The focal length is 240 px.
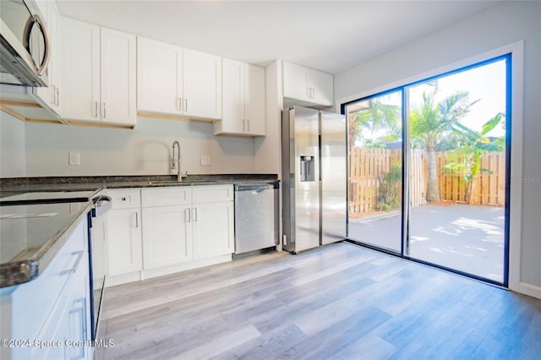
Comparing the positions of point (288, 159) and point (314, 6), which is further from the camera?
point (288, 159)

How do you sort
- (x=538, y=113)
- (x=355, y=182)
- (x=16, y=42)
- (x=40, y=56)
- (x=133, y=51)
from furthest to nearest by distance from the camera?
1. (x=355, y=182)
2. (x=133, y=51)
3. (x=538, y=113)
4. (x=40, y=56)
5. (x=16, y=42)

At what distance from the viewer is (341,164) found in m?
3.30

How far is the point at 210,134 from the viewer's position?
322 centimetres

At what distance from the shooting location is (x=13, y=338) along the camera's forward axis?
0.39 metres

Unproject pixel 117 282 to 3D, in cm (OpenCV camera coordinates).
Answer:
(-138, 92, 218)

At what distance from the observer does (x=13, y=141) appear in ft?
6.69

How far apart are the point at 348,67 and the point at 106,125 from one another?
306cm

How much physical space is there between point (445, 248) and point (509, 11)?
87.1 inches

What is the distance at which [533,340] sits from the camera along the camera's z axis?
142 cm

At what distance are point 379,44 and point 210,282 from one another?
10.1ft

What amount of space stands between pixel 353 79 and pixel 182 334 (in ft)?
11.2

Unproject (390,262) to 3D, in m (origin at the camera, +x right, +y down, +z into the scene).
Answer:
(1.32, 0.90, 2.65)

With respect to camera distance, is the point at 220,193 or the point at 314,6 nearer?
the point at 314,6

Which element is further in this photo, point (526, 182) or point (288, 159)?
point (288, 159)

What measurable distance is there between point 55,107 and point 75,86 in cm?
31

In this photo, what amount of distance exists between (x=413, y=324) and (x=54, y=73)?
331cm

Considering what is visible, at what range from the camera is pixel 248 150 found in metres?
3.53

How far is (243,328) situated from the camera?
61.6 inches

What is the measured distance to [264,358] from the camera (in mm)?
1311

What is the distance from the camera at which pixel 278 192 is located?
3.06 metres

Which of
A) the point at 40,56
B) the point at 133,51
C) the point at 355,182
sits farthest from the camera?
the point at 355,182

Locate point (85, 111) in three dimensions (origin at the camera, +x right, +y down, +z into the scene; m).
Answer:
(-1.73, -0.65, 2.28)
